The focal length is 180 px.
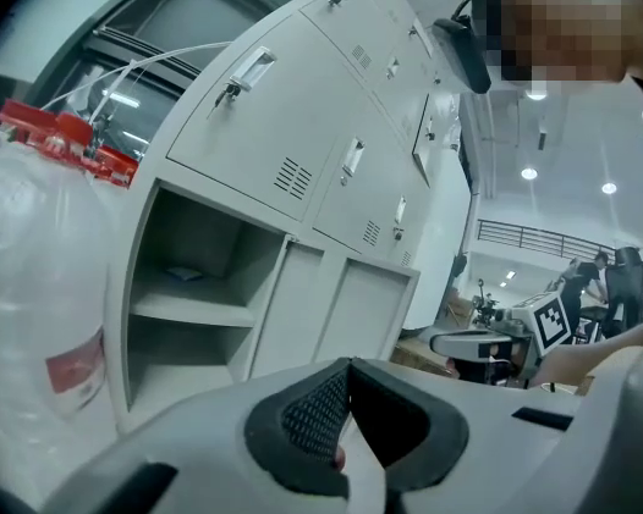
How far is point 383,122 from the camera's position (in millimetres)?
480

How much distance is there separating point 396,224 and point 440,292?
68.9 cm

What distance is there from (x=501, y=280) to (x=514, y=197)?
3.04 m

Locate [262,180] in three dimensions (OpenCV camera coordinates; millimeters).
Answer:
(-107, -136, 315)

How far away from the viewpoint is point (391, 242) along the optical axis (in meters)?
0.63

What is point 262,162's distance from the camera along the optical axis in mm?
308

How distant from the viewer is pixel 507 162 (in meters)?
3.52

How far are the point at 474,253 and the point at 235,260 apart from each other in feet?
22.58

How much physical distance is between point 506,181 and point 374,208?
23.628ft

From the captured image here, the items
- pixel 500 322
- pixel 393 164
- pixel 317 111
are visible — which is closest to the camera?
pixel 500 322

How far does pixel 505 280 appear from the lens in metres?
4.02

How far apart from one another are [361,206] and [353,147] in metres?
0.16

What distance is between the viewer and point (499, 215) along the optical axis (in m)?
4.56

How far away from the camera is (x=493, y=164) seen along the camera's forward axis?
3.88 m

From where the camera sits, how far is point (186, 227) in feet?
1.81

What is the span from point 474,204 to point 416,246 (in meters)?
6.25

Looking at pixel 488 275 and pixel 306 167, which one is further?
pixel 488 275

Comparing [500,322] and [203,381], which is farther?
[203,381]

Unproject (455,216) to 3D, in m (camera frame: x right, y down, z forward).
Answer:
(0.795, -0.256, 0.926)

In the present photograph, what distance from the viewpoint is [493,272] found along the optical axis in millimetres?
4350

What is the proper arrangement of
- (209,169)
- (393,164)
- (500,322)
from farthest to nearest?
1. (393,164)
2. (209,169)
3. (500,322)

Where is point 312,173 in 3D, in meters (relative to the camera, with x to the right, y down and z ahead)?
(-0.022, -0.176, 0.376)

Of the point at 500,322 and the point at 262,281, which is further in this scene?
the point at 262,281
